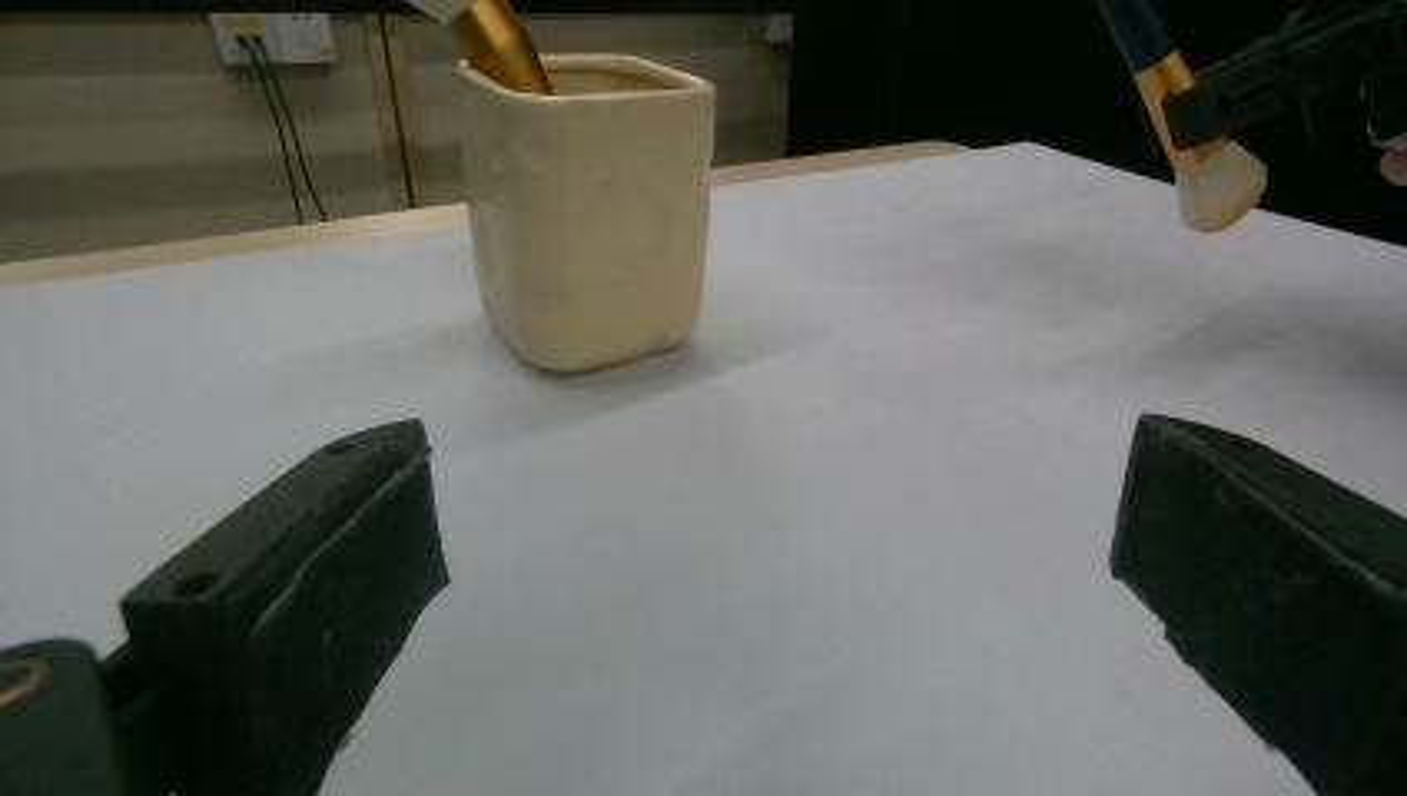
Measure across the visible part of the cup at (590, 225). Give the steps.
True span ≈ 13.3 cm
Endpoints: (585, 58), (595, 366)
Span in the image = √((595 − 585)² + (366 − 58)²) = 308 px
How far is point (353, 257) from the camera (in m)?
0.381
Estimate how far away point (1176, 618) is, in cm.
8.0
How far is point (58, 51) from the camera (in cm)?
103.3
